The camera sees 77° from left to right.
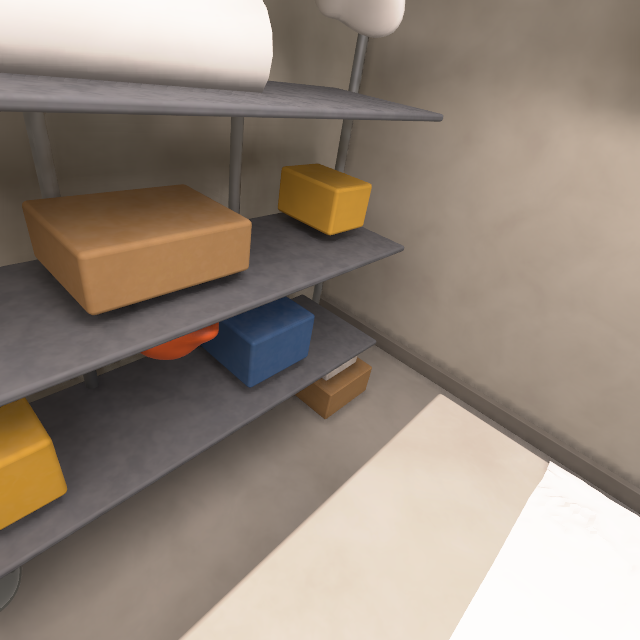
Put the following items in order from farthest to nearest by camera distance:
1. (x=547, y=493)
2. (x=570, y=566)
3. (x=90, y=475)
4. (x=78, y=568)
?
1. (x=78, y=568)
2. (x=90, y=475)
3. (x=547, y=493)
4. (x=570, y=566)

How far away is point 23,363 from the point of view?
2.649 ft

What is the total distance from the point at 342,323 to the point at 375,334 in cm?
63.9

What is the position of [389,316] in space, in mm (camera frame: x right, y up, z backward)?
(450, 23, -2582)

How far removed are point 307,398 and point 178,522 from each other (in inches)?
32.22

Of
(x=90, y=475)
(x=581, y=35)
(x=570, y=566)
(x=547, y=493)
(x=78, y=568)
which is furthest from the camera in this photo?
(x=581, y=35)

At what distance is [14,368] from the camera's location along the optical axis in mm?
793

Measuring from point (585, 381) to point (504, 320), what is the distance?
0.46 meters

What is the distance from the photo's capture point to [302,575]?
689mm

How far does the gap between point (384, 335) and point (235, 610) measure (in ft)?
6.73

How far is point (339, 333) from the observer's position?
6.381 feet

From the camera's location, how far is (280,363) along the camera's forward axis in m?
1.54

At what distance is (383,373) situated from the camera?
2414 mm

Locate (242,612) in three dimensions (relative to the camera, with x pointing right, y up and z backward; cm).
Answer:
(-12.3, -46.3, -63.1)

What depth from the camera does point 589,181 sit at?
5.411 feet

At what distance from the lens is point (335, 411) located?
2074 mm

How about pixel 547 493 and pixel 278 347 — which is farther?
pixel 278 347

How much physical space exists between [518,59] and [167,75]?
1.54 m

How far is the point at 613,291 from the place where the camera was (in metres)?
1.72

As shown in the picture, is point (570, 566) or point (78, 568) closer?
point (570, 566)

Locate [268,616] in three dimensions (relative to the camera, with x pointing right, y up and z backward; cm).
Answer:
(-8.2, -47.0, -63.2)

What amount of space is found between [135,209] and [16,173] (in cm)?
55.2

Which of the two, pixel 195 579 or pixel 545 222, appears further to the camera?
pixel 545 222
